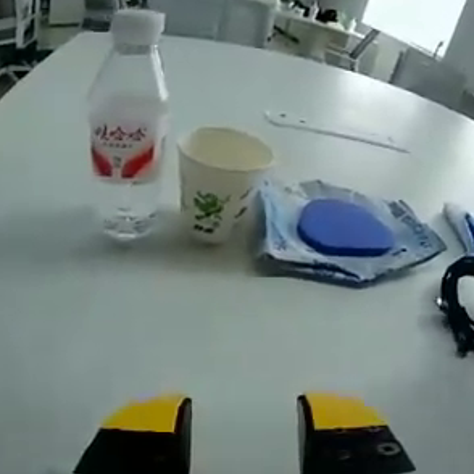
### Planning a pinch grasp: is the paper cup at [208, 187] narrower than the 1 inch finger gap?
nope

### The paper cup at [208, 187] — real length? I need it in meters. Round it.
0.09 meters

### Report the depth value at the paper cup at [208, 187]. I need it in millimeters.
246 millimeters

